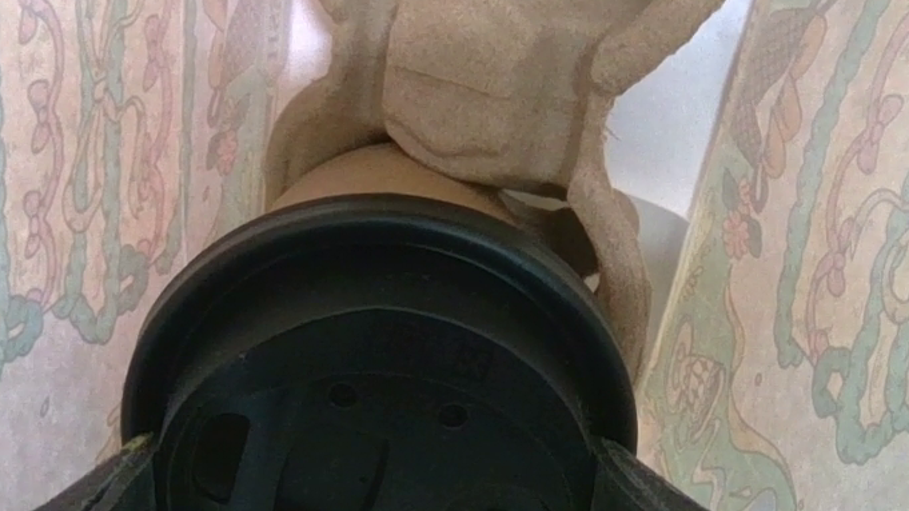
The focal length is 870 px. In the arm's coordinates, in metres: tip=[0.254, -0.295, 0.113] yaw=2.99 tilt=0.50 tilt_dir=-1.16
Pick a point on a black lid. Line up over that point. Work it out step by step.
Black lid: at (362, 364)
Going straight down, the gripper lands at: (380, 464)
Offset right in the image ≈ 0.000 m
Offset up in the image ≈ 0.025 m
Image right, in the arm's axes = (cos(yaw), sin(yaw)) = (cos(2.99), sin(2.99)) = (-0.989, 0.151)
Image up, in the arm's axes = (-sin(yaw), cos(yaw)) = (-0.151, -0.989)
Move = offset right · image right + offset up · image up = 0.000 · (-0.989, 0.151) + 0.025 · (-0.151, -0.989) = (-0.004, -0.025) m
Goal = tip + move = (0.254, -0.295) + (-0.004, -0.025) = (0.250, -0.320) m
Distance to move = √((-0.004)² + (-0.025)²) = 0.025 m
Lined up before the move (within 0.02 m)? 0.025 ≥ 0.02, so no
